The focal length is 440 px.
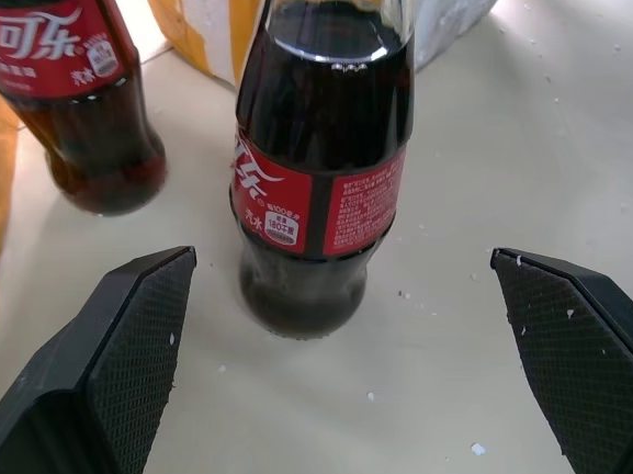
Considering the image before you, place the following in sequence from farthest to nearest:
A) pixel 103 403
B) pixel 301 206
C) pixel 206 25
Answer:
1. pixel 206 25
2. pixel 301 206
3. pixel 103 403

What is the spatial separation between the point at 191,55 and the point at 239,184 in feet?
0.620

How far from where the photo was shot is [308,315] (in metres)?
0.178

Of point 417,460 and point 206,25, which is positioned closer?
point 417,460

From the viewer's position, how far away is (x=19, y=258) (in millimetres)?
203

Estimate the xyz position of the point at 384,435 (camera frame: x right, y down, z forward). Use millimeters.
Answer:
(27, 80, 176)

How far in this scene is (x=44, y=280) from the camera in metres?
0.199

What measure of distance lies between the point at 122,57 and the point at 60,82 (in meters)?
0.025

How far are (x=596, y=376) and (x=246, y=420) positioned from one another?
13.6 cm

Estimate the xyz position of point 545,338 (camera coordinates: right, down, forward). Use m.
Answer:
(0.044, 0.019, 0.084)

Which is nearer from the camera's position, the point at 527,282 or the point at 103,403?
the point at 103,403

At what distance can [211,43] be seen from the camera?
0.814 ft

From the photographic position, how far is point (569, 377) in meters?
0.076

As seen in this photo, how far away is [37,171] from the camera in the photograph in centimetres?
22.9

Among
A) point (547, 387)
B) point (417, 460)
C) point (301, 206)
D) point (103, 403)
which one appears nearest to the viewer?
point (103, 403)

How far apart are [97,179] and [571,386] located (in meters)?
0.199

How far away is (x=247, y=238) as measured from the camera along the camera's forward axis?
140 mm

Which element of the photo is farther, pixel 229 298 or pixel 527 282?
pixel 229 298

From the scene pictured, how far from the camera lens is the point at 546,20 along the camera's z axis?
35.4 centimetres

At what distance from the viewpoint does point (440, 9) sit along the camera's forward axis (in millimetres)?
263

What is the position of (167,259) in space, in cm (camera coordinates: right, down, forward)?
(-3.2, 0.5, 9.1)

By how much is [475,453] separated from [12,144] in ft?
0.893
